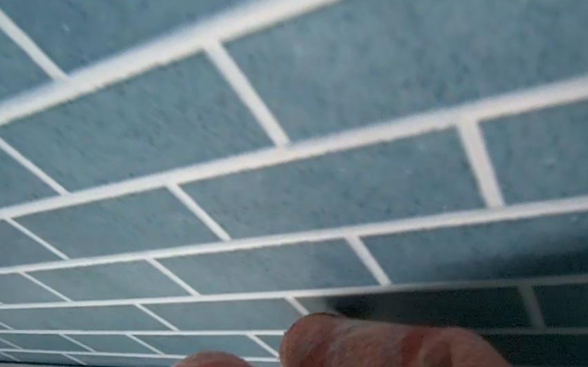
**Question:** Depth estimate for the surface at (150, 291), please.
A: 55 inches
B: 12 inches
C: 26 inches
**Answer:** B

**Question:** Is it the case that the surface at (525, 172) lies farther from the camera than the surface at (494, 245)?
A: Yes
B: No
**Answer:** B

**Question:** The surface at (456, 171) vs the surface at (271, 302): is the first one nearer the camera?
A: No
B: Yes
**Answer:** B

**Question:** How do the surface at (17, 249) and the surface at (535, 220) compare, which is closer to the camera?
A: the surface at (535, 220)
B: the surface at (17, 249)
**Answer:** A

